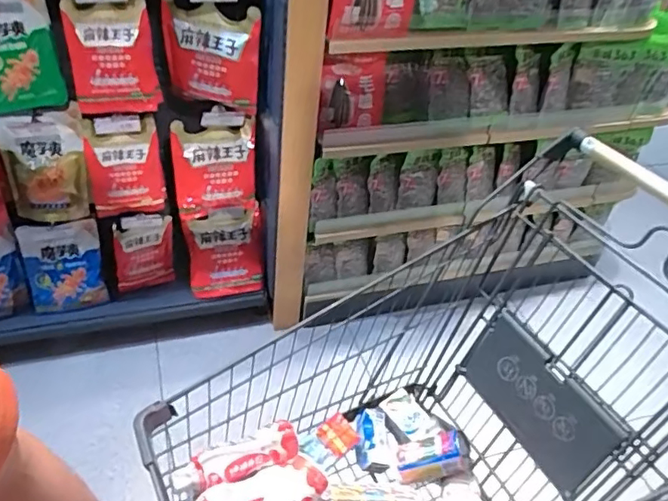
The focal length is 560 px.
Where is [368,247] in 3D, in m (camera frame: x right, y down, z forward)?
(0.104, -0.008, 1.708)

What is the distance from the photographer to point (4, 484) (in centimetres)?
37.2

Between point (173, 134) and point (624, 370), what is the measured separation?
44.72 inches

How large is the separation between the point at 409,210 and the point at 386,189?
0.291 ft

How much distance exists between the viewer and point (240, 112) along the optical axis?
1428 millimetres

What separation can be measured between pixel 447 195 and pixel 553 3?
59.1cm

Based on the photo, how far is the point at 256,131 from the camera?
4.913ft

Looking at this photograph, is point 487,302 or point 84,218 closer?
point 487,302

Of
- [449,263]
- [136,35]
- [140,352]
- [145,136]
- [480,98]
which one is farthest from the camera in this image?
[140,352]

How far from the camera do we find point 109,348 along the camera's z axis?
1.676 metres

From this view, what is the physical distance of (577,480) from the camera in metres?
0.857

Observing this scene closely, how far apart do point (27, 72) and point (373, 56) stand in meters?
0.793

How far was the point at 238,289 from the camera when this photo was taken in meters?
1.729

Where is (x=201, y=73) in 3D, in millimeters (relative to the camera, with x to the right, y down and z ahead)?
(-328, -436, 1380)

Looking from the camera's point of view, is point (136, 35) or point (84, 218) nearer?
point (136, 35)

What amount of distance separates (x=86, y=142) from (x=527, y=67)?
117.9 cm

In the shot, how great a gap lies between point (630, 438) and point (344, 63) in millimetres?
977

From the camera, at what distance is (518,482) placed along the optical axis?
0.950m

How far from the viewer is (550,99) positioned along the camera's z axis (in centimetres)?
160.9

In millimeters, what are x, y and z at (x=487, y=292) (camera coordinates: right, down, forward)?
(274, 75, 1023)

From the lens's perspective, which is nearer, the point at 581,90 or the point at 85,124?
the point at 85,124

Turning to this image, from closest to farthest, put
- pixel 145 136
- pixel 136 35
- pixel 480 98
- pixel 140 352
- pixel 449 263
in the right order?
pixel 449 263, pixel 136 35, pixel 145 136, pixel 480 98, pixel 140 352

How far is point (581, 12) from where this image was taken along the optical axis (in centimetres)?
154.1
